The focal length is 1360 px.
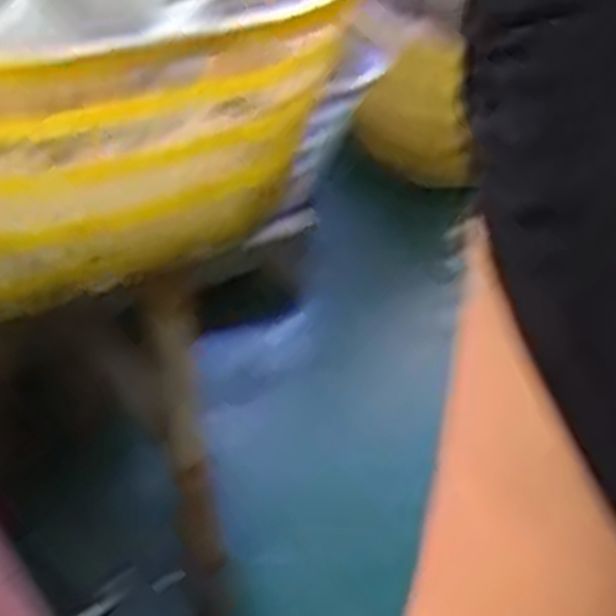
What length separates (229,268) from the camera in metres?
1.792

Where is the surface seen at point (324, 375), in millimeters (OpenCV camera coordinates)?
(23, 93, 1880)

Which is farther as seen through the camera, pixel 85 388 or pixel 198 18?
pixel 85 388

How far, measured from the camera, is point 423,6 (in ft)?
6.647

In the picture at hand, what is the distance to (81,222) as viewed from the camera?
3.668 ft

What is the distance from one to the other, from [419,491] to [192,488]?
43.2 cm

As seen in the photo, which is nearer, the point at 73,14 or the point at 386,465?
the point at 73,14

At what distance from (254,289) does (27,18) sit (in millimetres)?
725

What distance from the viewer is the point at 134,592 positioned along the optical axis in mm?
1534

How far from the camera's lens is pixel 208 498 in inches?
62.65

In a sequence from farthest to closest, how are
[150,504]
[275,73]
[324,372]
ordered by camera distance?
[324,372], [150,504], [275,73]

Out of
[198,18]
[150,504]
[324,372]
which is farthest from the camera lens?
[324,372]

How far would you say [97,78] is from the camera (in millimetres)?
1016

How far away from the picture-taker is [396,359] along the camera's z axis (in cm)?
196.8

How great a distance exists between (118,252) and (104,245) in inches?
0.92

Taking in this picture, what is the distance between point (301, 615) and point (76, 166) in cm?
68.5

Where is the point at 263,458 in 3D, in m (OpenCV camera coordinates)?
(-0.059, 0.196, 1.782)

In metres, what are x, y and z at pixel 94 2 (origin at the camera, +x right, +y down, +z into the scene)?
(-0.191, -0.272, 1.200)

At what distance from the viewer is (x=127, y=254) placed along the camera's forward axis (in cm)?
119.3

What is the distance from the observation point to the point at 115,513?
1602 millimetres

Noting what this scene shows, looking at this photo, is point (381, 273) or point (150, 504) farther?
point (381, 273)

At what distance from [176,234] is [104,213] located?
0.306 feet

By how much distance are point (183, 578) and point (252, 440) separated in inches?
10.76
